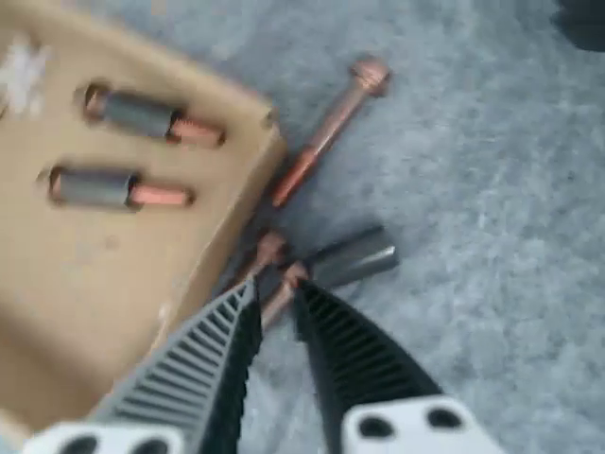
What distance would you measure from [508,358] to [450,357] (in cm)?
2.2

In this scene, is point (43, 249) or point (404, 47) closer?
point (404, 47)

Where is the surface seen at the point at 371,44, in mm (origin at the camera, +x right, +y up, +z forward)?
(31, 82, 192)

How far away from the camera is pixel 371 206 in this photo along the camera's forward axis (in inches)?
7.35

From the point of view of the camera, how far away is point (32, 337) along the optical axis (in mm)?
206

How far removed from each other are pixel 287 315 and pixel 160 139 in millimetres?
101

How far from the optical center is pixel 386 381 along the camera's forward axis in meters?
0.085

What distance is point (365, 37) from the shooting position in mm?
193

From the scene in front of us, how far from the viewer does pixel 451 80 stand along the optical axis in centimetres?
18.4

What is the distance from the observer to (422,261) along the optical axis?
0.595ft

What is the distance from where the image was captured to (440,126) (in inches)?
7.24

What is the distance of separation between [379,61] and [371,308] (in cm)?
10.9

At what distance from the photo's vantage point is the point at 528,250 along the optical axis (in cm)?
17.4

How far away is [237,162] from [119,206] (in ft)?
0.191

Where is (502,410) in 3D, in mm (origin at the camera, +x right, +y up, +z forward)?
(81, -73, 172)

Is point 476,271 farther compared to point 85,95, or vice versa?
point 85,95
